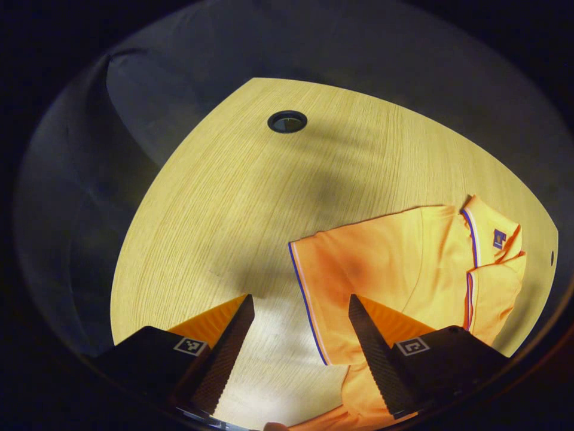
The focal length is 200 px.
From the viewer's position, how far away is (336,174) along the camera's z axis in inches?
8.31

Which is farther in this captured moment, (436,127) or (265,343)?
(436,127)

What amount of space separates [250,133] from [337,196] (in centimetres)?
16.5

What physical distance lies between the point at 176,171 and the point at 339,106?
0.281 m

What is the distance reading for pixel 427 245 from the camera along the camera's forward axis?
0.176 m

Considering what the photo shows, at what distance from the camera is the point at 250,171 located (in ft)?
0.746

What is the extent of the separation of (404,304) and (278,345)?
0.144 m

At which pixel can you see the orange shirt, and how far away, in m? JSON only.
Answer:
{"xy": [431, 263], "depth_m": 0.168}

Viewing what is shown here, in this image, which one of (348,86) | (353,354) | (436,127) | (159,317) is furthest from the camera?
(348,86)

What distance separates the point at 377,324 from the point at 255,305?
125 mm

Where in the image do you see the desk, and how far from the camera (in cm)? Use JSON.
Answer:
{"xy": [228, 197], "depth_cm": 21.9}

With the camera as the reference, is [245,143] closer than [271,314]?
No

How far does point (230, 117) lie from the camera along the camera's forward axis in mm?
277

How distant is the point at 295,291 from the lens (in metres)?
0.176

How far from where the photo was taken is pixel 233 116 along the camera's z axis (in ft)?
0.910

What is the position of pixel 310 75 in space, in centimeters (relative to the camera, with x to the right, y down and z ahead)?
(3.7, -31.1, 27.5)

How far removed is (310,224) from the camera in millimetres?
195

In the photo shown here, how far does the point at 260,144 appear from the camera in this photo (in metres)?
0.242

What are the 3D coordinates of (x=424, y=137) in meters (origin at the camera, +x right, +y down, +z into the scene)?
(0.212, -0.141, 0.219)
